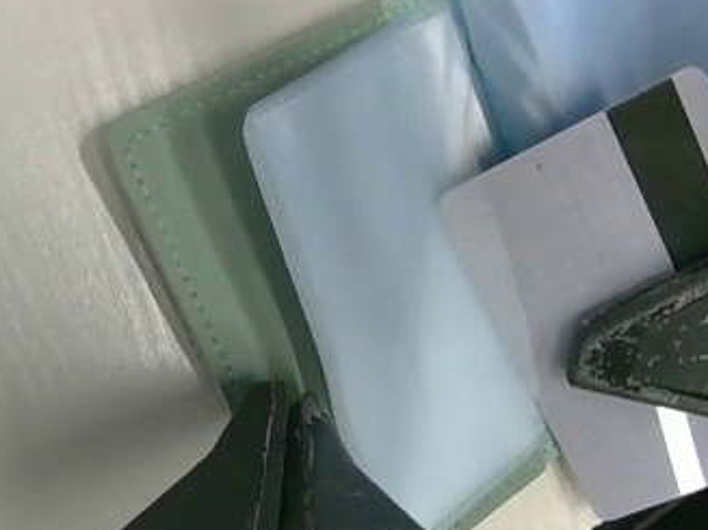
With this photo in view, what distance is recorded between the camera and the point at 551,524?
0.192m

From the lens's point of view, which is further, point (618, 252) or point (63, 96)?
point (618, 252)

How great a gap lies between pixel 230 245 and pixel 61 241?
0.029 m

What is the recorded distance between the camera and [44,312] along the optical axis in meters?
0.131

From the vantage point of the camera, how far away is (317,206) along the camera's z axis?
5.98 inches

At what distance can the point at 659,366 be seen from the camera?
0.559 feet

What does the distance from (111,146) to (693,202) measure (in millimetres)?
110

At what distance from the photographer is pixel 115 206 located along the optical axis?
13.7cm

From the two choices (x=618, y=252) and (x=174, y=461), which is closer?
(x=174, y=461)

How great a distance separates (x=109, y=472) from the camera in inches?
5.41

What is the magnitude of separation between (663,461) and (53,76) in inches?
5.60

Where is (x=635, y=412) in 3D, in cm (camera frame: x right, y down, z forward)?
(5.8, 3.1, 17.9)

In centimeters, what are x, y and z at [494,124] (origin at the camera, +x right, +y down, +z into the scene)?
(2.8, -2.8, 17.3)

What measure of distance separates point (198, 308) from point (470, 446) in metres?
0.065

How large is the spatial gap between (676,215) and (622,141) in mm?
18

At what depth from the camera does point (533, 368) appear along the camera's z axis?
0.179 metres

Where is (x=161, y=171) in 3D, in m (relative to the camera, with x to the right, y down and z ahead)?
(-0.033, -0.016, 0.141)

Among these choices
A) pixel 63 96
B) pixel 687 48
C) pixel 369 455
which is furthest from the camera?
pixel 687 48

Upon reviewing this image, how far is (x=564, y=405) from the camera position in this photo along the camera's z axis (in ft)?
0.591

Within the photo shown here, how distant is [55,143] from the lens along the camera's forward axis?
0.131 metres

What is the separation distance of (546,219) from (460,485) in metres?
0.056

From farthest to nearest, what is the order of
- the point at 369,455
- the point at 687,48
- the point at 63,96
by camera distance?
1. the point at 687,48
2. the point at 369,455
3. the point at 63,96

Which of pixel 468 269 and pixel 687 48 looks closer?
pixel 468 269
